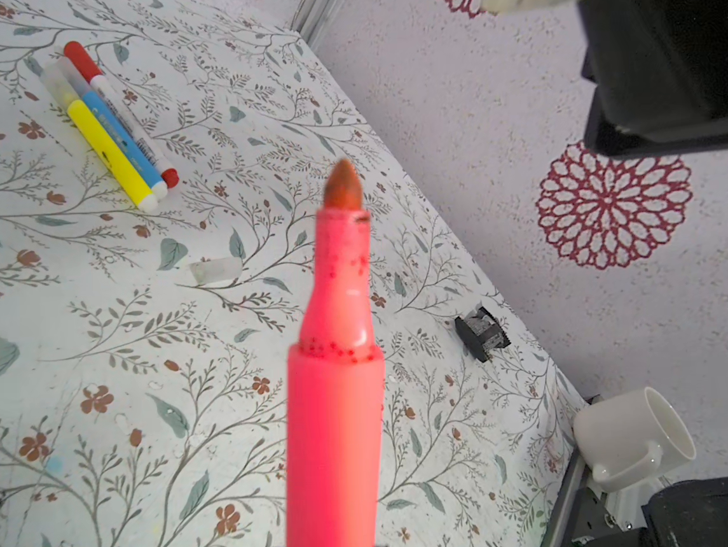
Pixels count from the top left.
To centre the white mug seen at [633, 439] in the frame, would a right or left pan of the camera help?
1. left
2. right
=> 2. right
To push the white mug seen at [633, 439] off the farther of the photo's left and right edges, which side of it do I poke, right or left?
1. left
2. right
=> 2. right
In a nearest-first ordering of the white mug seen at [633, 439] and the pink-red pen seen at [336, 413] by distance from the camera, would placing the pink-red pen seen at [336, 413] second be wrong or correct?
1. wrong
2. correct
=> 1. wrong
Would it be correct to say the white mug seen at [633, 439] sits farther from the lens than the pink-red pen seen at [336, 413]?
1. yes
2. no
=> 1. yes
